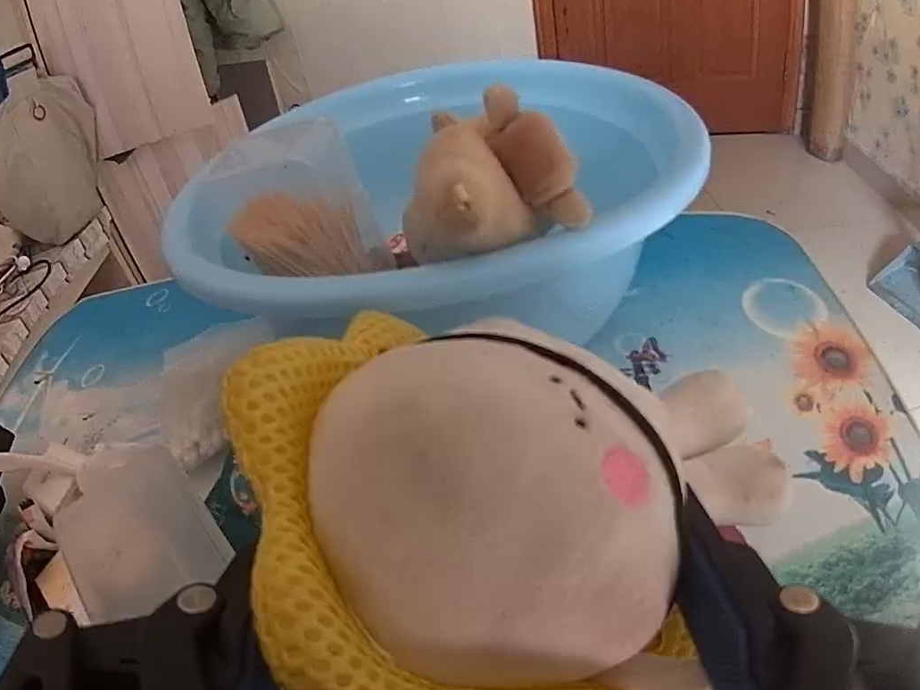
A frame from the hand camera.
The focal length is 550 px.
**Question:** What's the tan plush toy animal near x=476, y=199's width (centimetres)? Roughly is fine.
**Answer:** 4 centimetres

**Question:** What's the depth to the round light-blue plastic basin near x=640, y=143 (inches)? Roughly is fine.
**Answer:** 10 inches

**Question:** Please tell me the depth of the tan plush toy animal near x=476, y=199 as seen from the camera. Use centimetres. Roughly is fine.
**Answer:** 13 centimetres

